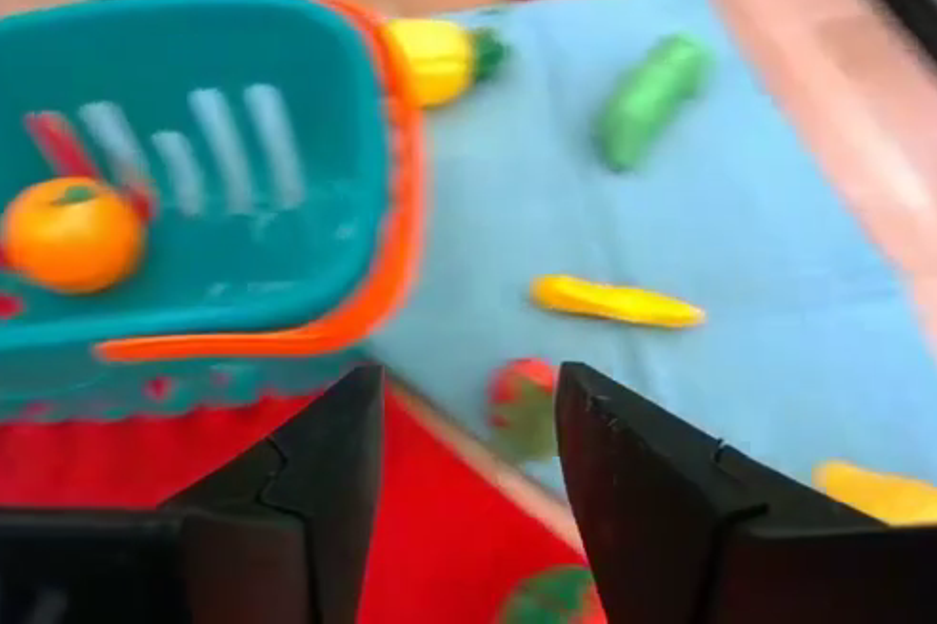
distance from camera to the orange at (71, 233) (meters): 0.26
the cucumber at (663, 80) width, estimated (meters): 0.03
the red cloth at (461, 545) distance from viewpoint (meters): 0.22
